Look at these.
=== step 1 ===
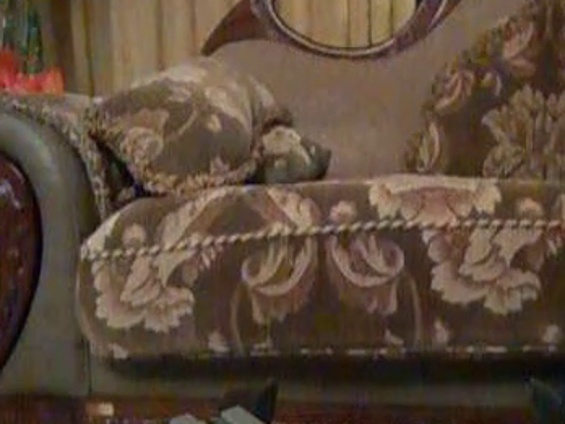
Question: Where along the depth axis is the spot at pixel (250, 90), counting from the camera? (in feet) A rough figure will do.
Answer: Approximately 5 ft.

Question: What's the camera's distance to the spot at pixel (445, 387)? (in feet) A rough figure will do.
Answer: Approximately 3 ft.

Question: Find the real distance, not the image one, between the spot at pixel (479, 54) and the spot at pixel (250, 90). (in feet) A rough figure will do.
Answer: Approximately 2 ft.

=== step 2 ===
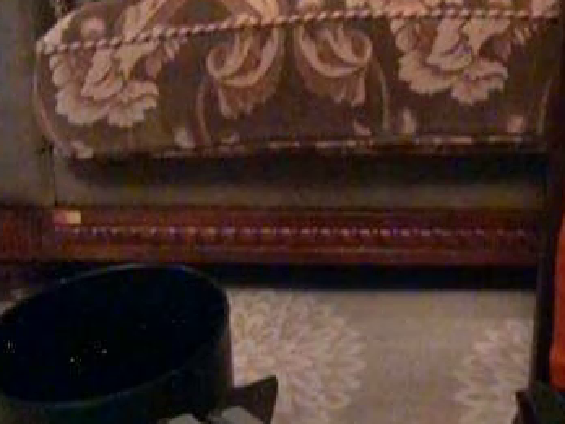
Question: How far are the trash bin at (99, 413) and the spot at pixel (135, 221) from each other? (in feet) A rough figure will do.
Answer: Approximately 2 ft.

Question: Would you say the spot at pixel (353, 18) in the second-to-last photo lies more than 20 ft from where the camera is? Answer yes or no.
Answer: No.

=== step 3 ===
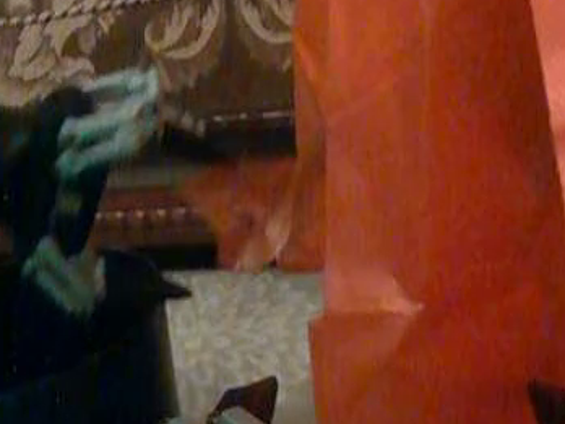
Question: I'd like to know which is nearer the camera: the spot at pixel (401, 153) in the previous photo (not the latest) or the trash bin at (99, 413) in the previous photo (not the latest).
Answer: The trash bin at (99, 413) in the previous photo (not the latest).

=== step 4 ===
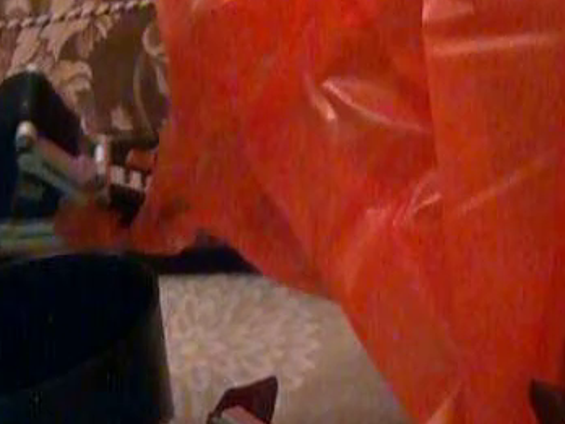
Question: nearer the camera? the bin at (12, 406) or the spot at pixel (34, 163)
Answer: The spot at pixel (34, 163).

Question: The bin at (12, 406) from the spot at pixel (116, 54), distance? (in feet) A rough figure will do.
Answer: Approximately 2 ft.

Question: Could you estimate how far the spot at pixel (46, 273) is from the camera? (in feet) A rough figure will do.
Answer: Approximately 2 ft.

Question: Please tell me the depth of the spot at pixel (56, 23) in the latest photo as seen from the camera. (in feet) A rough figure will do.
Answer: Approximately 3 ft.

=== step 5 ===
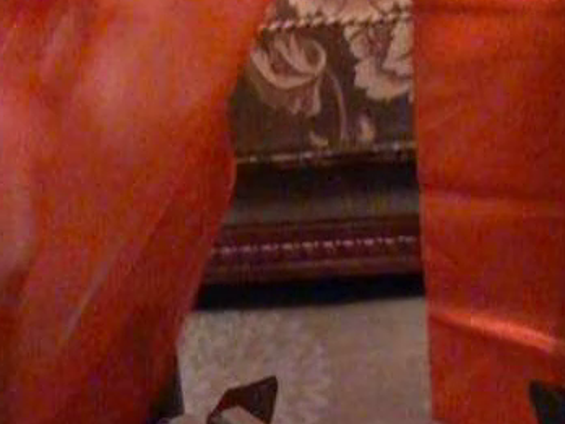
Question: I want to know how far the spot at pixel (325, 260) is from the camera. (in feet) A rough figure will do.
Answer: Approximately 3 ft.

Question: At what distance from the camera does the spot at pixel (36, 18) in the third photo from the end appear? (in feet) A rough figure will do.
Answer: Approximately 3 ft.

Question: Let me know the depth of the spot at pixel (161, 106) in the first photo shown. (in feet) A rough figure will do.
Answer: Approximately 4 ft.

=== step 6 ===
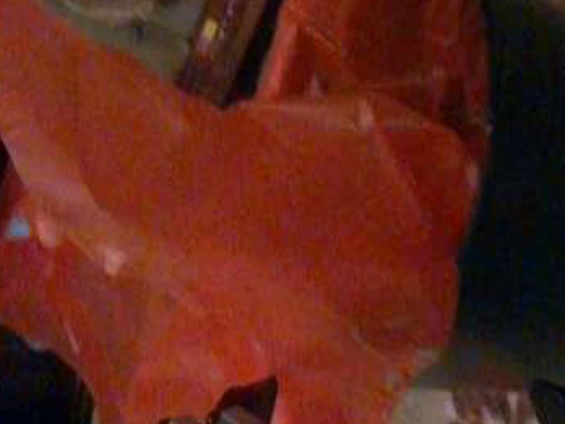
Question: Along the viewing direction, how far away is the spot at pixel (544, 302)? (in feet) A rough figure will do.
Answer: Approximately 1 ft.

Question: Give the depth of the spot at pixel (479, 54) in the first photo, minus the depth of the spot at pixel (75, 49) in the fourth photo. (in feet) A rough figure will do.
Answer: 2 ft.

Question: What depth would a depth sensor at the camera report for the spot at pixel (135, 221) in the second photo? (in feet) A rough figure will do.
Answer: Approximately 4 ft.

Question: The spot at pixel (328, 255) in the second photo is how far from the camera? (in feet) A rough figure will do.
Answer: Approximately 3 ft.

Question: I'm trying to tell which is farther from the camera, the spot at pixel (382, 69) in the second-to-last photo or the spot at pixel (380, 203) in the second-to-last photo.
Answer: The spot at pixel (380, 203) in the second-to-last photo.

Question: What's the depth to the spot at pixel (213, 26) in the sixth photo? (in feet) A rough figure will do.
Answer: Approximately 3 ft.

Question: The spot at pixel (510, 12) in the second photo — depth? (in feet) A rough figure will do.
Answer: Approximately 3 ft.

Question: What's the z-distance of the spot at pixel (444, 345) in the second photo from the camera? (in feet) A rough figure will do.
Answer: Approximately 3 ft.

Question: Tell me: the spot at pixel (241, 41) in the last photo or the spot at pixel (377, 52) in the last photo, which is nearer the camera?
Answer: The spot at pixel (377, 52) in the last photo.

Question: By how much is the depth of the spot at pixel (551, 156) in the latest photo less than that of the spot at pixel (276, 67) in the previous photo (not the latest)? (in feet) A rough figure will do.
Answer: 2 ft.

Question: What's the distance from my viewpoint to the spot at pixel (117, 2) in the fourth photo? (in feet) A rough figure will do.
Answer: Approximately 3 ft.

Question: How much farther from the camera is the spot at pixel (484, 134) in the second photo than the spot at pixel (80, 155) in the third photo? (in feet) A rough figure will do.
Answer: 2 ft.

